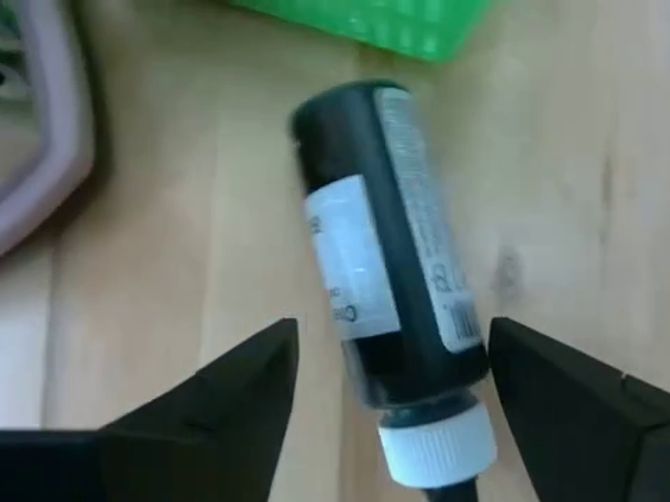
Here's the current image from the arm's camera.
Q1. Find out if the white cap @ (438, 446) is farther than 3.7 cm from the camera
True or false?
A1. True.

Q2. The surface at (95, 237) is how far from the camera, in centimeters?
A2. 14.7 cm.

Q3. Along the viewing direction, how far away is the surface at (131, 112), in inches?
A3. 5.9 in.

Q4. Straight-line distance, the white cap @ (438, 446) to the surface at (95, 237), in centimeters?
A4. 12.1 cm.

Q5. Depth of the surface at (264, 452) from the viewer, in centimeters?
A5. 8.0 cm.

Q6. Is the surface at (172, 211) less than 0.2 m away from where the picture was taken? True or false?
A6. True.

